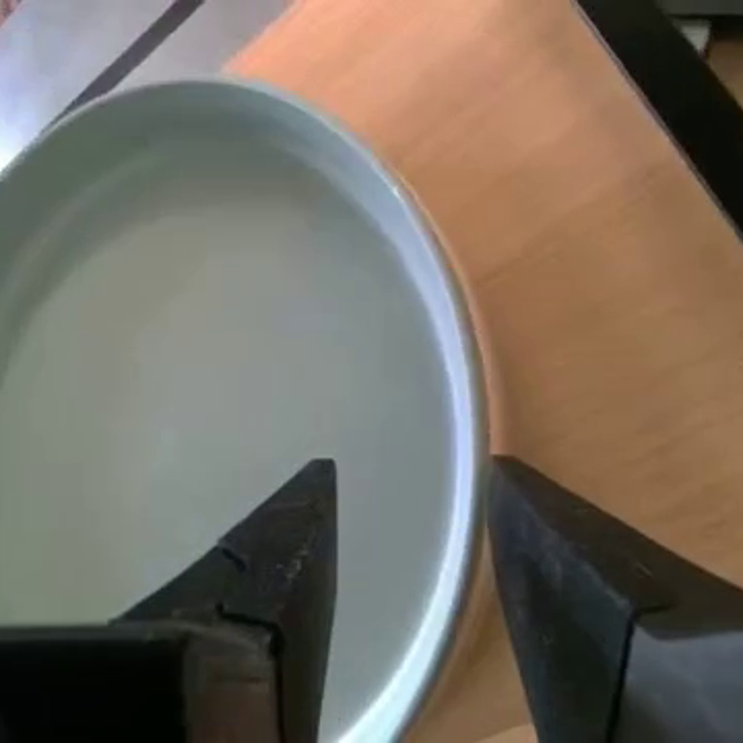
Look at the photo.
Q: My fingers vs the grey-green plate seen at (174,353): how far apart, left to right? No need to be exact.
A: Around 0.06 m left.
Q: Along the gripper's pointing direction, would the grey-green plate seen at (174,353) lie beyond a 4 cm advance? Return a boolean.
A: true
